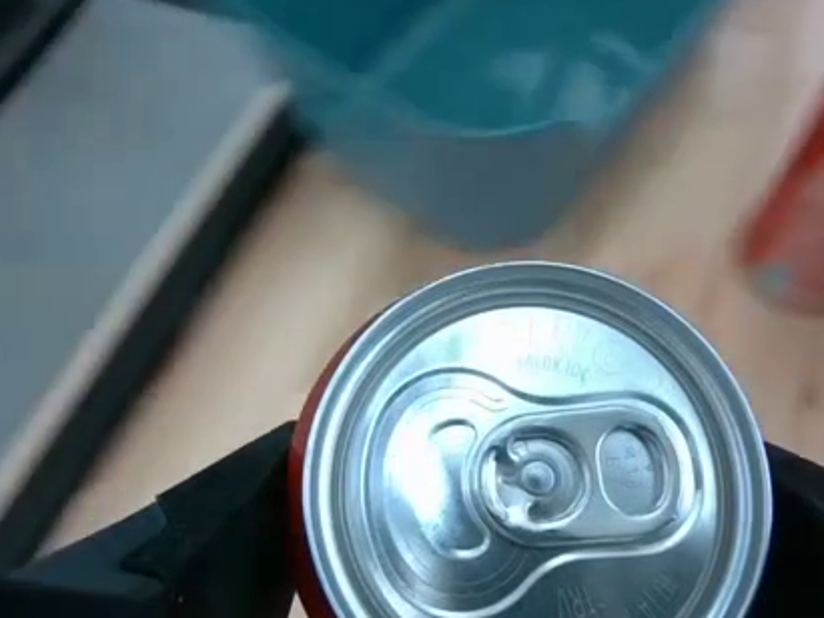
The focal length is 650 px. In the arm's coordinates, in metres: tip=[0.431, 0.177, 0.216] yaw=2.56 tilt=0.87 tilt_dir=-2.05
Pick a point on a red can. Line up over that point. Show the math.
Red can: at (534, 468)
Spot straight below the gripper: (513, 456)
Offset right in the picture: about 0.003 m
Offset up in the picture: about -0.012 m
Picture right, in the arm's axes = (cos(yaw), sin(yaw)) = (cos(2.56), sin(2.56)) = (-0.836, 0.549)
Picture up, in the arm's axes = (-sin(yaw), cos(yaw)) = (-0.549, -0.836)
Move = offset right * picture right + offset up * picture up = 0.003 * (-0.836, 0.549) + (-0.012) * (-0.549, -0.836) = (0.004, 0.012) m
Target = tip + move = (0.431, 0.177) + (0.004, 0.012) = (0.435, 0.189) m
Length of the move = sqrt(0.004^2 + 0.012^2) = 0.013 m
Lined up before the move (within 0.02 m)? 0.013 < 0.02, so yes
